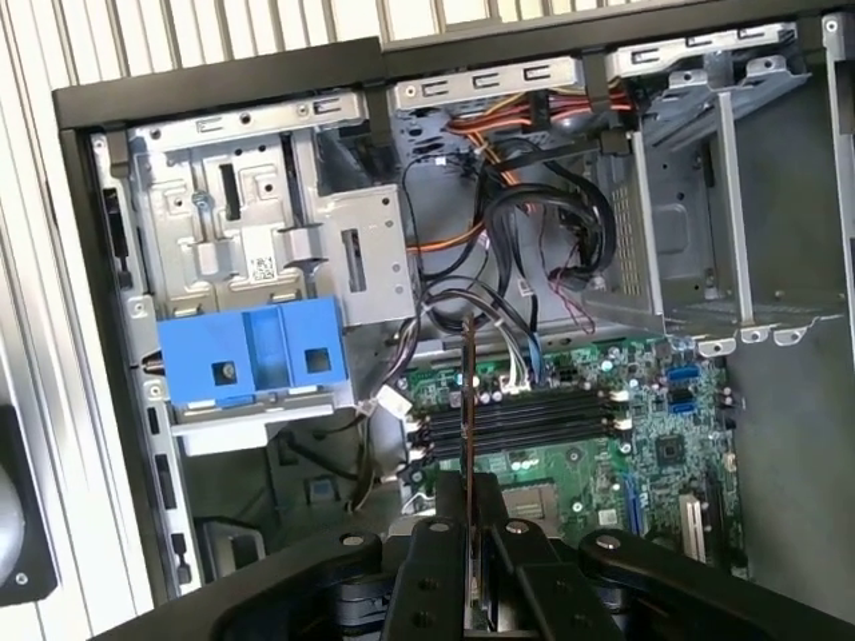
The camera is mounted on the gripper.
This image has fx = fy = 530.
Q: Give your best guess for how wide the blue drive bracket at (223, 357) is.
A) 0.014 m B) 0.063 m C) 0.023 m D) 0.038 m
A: D
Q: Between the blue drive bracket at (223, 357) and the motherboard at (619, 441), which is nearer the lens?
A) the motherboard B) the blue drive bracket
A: B
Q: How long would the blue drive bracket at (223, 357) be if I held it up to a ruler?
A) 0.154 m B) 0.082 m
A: B
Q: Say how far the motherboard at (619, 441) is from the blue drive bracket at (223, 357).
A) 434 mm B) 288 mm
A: B
